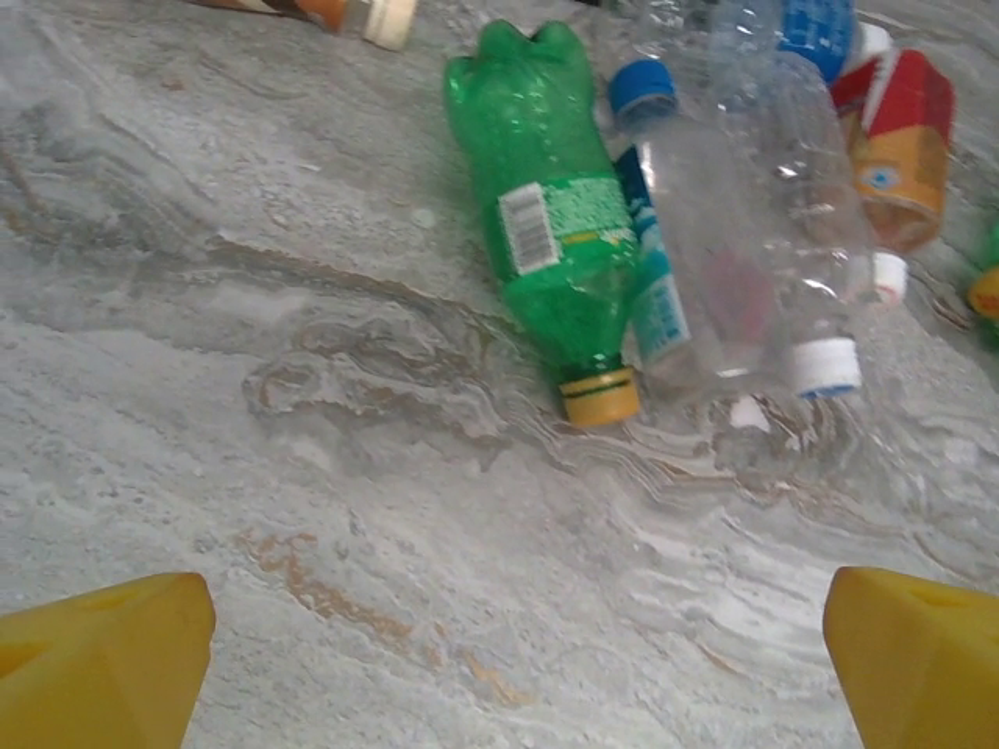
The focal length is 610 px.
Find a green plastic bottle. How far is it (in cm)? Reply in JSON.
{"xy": [519, 97], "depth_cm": 23.3}
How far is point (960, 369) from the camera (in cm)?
34.3
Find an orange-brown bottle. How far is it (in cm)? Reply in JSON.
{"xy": [383, 22], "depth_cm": 27.4}
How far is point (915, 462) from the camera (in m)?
0.32
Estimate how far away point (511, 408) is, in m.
0.26
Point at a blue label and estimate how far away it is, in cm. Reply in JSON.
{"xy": [657, 319], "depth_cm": 25.0}
